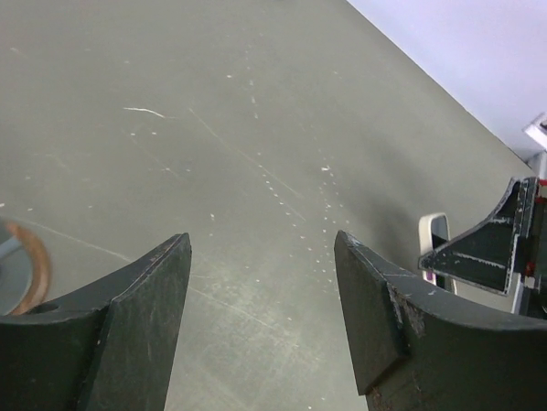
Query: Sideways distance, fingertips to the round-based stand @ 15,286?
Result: Left by 0.184 meters.
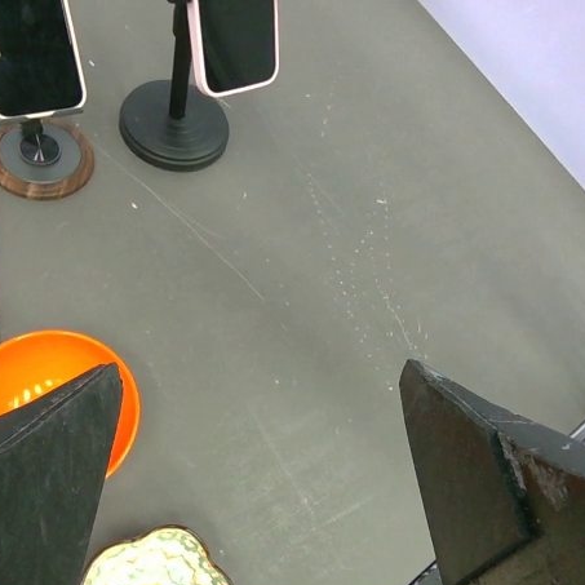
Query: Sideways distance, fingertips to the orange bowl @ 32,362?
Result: Left by 0.157 meters.
